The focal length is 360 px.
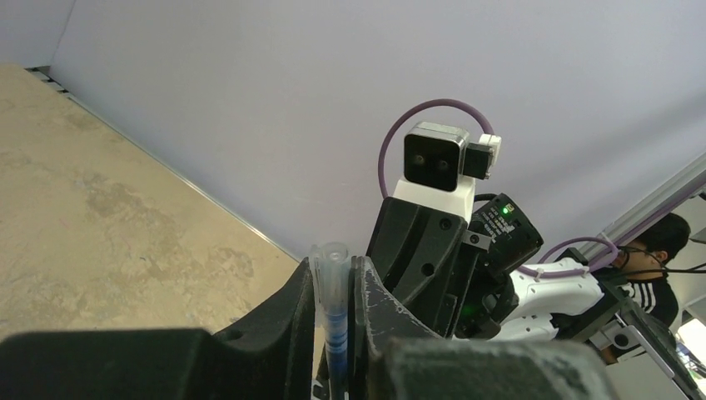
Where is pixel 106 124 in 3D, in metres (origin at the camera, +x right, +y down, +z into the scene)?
(-0.504, -0.157, 0.706)

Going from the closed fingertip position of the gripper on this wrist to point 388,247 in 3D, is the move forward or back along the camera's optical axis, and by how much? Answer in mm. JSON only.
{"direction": "forward", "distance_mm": 81}

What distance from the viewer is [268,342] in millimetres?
69

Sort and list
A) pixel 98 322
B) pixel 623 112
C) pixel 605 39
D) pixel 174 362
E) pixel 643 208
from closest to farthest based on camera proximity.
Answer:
1. pixel 174 362
2. pixel 98 322
3. pixel 605 39
4. pixel 623 112
5. pixel 643 208

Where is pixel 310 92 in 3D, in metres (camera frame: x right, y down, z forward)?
(-0.086, -0.199, 0.645)

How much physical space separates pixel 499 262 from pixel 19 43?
2.664 ft

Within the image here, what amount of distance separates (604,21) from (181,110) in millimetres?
742

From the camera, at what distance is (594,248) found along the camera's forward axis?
662 millimetres

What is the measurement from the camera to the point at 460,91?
2.023 ft

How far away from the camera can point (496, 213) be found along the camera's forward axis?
0.996 ft

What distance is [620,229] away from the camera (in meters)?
0.670

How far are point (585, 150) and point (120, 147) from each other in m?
0.828

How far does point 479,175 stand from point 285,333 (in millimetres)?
208

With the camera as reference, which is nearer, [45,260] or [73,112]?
[45,260]

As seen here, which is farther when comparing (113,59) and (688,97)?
(113,59)

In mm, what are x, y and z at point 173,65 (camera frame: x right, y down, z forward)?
(-340, -253, 652)

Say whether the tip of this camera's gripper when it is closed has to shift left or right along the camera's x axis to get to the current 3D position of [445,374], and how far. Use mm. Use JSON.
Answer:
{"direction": "right", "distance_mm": 16}

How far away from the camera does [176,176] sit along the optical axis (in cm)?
66.8

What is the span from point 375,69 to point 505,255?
0.432 metres

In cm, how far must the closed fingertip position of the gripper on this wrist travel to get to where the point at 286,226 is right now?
62.7

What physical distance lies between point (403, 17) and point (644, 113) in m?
0.441

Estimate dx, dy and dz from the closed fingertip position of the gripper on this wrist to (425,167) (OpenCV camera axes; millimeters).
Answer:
(55, -50, 104)

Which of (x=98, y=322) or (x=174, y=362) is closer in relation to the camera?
(x=174, y=362)

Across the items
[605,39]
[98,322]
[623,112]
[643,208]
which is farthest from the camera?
[643,208]

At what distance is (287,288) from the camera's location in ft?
0.362

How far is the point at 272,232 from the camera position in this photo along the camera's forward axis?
767 millimetres

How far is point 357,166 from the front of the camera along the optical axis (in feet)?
2.265
